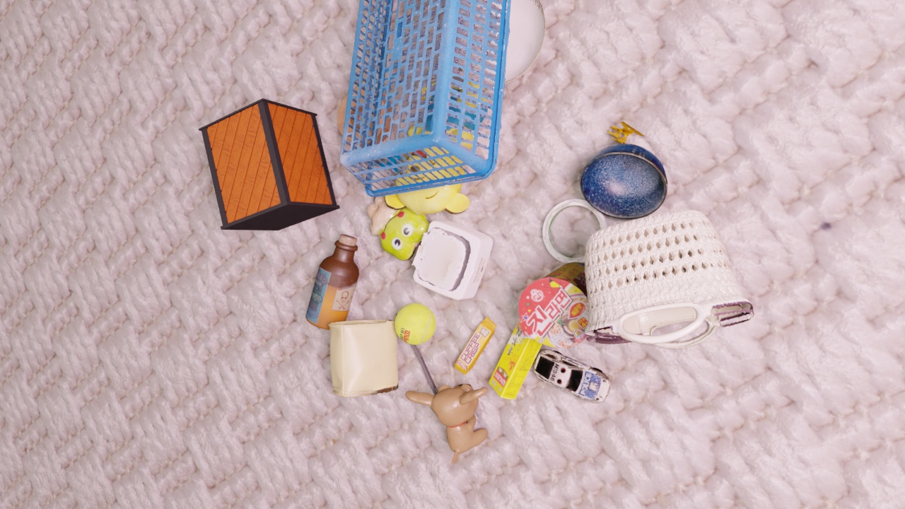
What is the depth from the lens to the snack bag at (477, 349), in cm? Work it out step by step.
Edge pixels: (492, 320), (459, 371)
Actual size parallel to the image plane ≈ 9.4 cm
Size in the image = sqrt((492 - 459)^2 + (371 - 320)^2) = 61 px
Focal length ≈ 650 px
Distance = focal length * actual size / size in the image = 650 * 9.4 / 61 = 100.2 cm
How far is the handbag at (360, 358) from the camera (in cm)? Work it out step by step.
Edge pixels: (363, 320), (363, 396)
Actual size parallel to the image plane ≈ 12.2 cm
Size in the image = 396 - 320 = 76 px
Distance = focal length * actual size / size in the image = 650 * 12.2 / 76 = 104.3 cm
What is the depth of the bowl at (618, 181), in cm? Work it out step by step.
Edge pixels: (580, 181), (667, 181)
Actual size parallel to the image plane ≈ 11.8 cm
Size in the image = 667 - 580 = 87 px
Distance = focal length * actual size / size in the image = 650 * 11.8 / 87 = 88.2 cm
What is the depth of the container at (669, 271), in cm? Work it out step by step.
Edge pixels: (589, 303), (752, 304)
Actual size parallel to the image plane ≈ 19.8 cm
Size in the image = sqrt((752 - 589)^2 + (304 - 303)^2) = 163 px
Distance = focal length * actual size / size in the image = 650 * 19.8 / 163 = 79.0 cm
